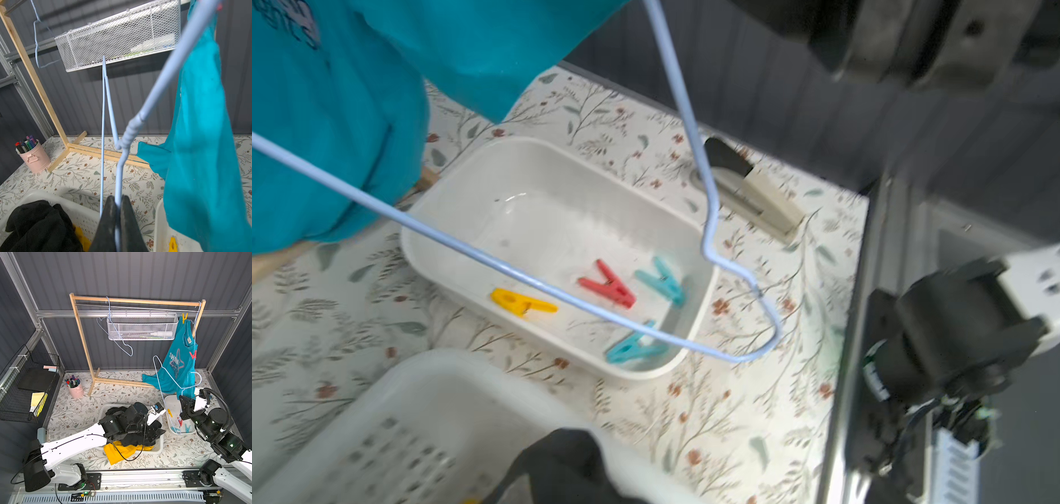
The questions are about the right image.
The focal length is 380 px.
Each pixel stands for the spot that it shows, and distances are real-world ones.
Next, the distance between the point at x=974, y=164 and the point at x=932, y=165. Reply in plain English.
The straight-line distance between the point at x=974, y=164 and the point at x=932, y=165 is 47 mm.
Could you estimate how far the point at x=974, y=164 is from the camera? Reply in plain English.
The distance between the lens and the point at x=974, y=164 is 485 mm.
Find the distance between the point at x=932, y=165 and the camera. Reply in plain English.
Measured from the camera, the point at x=932, y=165 is 512 mm away.
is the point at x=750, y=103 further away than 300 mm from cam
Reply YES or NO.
YES.
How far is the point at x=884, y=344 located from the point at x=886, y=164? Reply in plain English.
The vector from the point at x=884, y=344 to the point at x=886, y=164 has a length of 299 mm.
